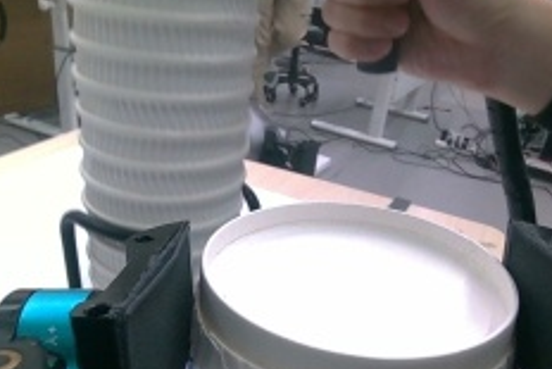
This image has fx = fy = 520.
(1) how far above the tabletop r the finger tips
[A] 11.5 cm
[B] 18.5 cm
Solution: [B] 18.5 cm
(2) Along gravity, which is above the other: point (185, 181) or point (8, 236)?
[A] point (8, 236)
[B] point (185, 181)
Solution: [B] point (185, 181)
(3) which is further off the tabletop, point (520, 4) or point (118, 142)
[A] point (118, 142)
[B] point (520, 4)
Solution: [B] point (520, 4)
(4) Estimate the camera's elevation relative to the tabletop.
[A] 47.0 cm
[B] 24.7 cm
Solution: [B] 24.7 cm
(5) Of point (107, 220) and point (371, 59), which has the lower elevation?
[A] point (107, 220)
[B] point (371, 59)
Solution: [A] point (107, 220)
